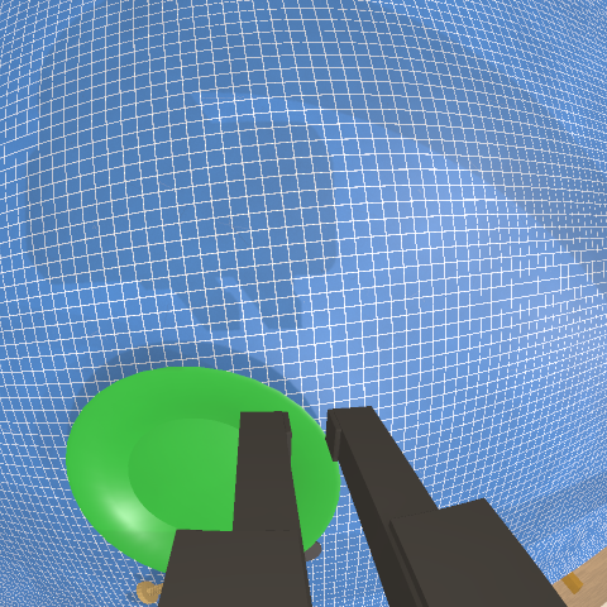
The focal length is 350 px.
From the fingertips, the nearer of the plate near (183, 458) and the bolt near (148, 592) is the plate.
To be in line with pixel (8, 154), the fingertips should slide sixteen centimetres left.
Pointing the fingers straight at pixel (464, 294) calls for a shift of ten centimetres right and four centimetres up.
